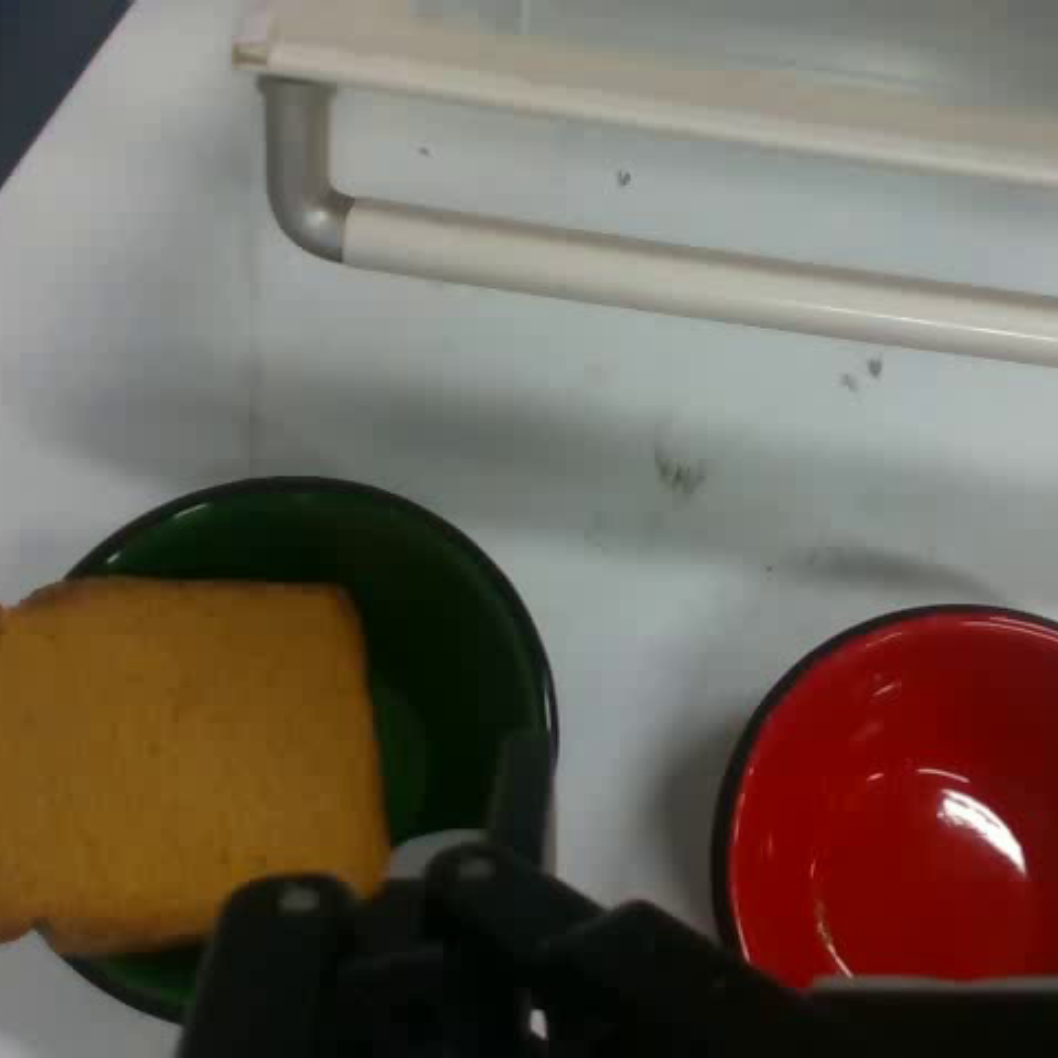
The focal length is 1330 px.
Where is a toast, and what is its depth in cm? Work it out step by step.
Pixel: (137, 748)
Edges: (150, 580), (150, 948)
Size in pixels = 948 − 580 = 368 px
Real size ≈ 10.3 cm
Distance from the camera = focal length × real size / size in pixels = 1330 × 10.3 / 368 = 37.2 cm
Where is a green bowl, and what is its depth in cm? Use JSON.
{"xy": [459, 673], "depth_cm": 41.6}
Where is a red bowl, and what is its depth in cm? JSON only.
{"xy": [935, 803], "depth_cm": 43.8}
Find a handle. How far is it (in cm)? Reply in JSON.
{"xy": [362, 232], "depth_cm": 36.2}
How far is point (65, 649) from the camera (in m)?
0.371
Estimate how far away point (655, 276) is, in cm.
36.3
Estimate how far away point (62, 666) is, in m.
0.369
